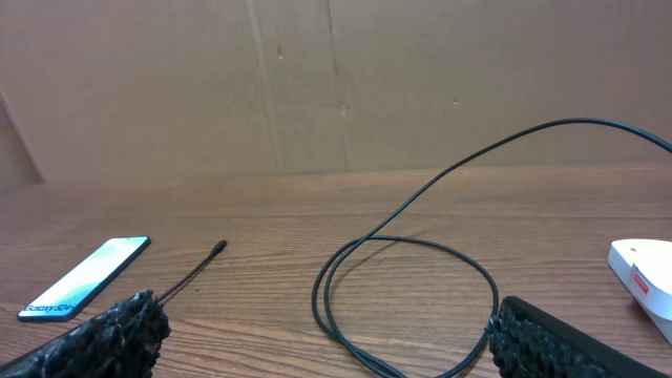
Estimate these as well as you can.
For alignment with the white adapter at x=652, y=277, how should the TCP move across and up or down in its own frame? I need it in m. To line the gripper up with the white adapter at x=652, y=277 in its own frame, it should move 0.245m to the right and 0.100m down.
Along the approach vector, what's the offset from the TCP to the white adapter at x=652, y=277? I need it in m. Along the tool axis, the white adapter at x=652, y=277 sits beyond the tool tip by 0.138m.
